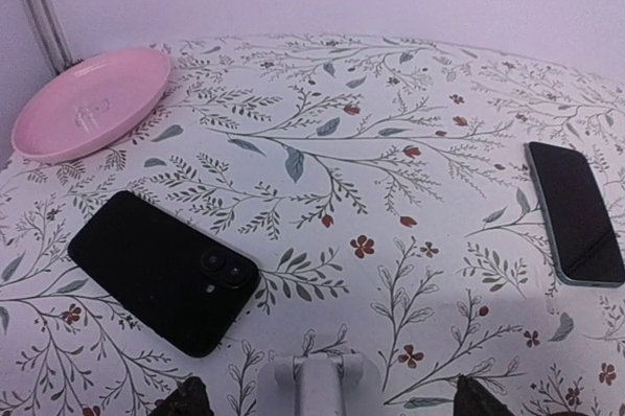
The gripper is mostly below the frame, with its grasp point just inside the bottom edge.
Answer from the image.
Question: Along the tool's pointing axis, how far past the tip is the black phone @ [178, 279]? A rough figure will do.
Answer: Approx. 11 centimeters

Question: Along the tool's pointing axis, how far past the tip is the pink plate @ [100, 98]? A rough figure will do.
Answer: Approx. 30 centimeters

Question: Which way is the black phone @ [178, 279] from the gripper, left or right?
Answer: Left

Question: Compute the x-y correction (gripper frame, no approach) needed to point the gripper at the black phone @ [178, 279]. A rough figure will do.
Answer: Left: 10 centimeters / down: 4 centimeters

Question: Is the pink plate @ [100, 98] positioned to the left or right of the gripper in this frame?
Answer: Left

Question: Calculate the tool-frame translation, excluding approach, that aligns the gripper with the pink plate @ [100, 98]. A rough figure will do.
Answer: Left: 27 centimeters / up: 7 centimeters

